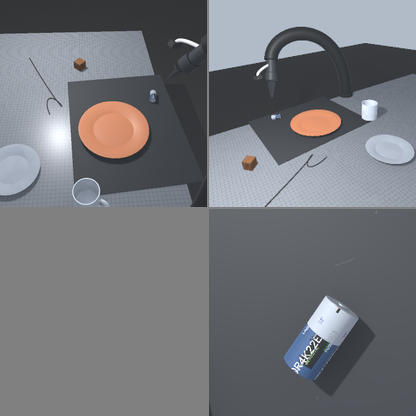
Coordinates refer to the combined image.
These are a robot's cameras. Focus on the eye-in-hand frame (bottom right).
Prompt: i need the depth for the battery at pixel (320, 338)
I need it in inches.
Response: I'd say 8.4 in.

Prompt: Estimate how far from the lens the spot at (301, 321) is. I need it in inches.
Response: The depth is 9.6 in.

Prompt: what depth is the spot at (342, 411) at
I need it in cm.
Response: I'd say 23.6 cm.

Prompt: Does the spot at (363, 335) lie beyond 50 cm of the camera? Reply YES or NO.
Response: NO

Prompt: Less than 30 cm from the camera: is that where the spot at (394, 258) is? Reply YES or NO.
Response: YES

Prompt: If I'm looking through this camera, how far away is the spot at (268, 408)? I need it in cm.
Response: I'd say 25.2 cm.

